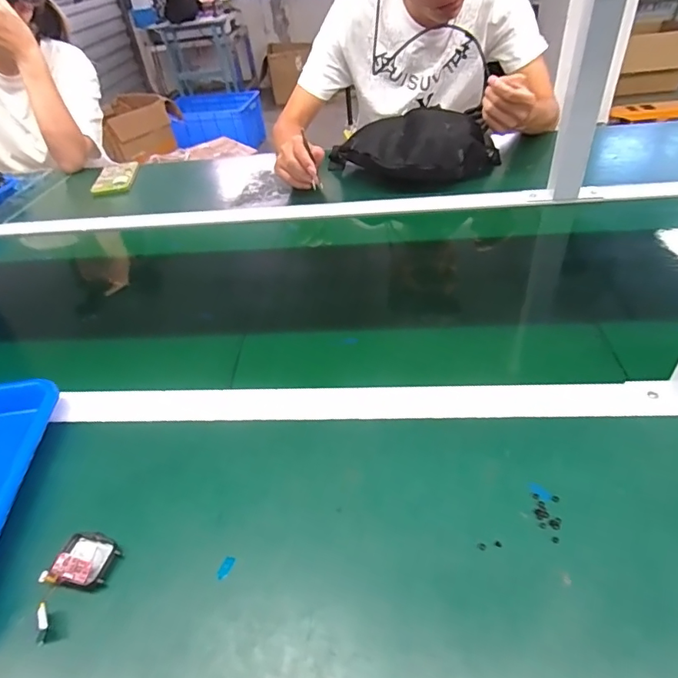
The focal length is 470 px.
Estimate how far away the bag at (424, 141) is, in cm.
83.7
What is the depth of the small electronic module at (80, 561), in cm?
37.3
